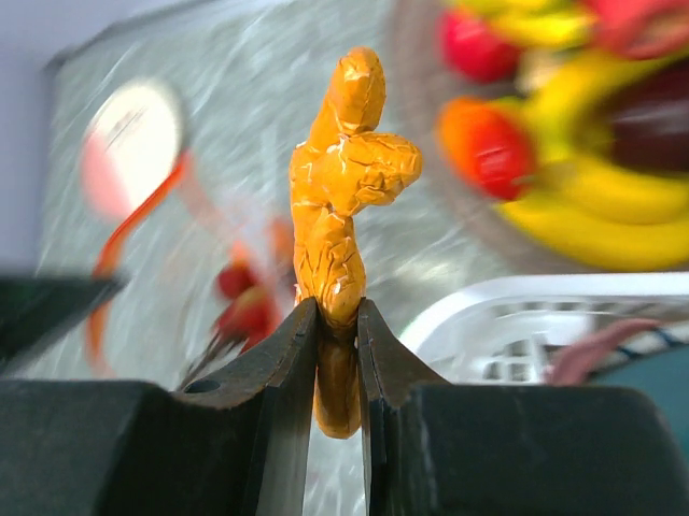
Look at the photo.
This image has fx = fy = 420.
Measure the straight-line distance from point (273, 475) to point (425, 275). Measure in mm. 373 millimetres.
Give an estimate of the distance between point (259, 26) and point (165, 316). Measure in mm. 409 millimetres.
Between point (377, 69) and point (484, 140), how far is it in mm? 174 millimetres.
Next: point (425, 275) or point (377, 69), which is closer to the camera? Point (377, 69).
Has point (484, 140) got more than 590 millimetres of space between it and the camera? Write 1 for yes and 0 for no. 0
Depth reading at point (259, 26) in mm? 555 millimetres.
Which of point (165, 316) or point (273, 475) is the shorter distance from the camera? Point (273, 475).
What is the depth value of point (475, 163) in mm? 285 millimetres.
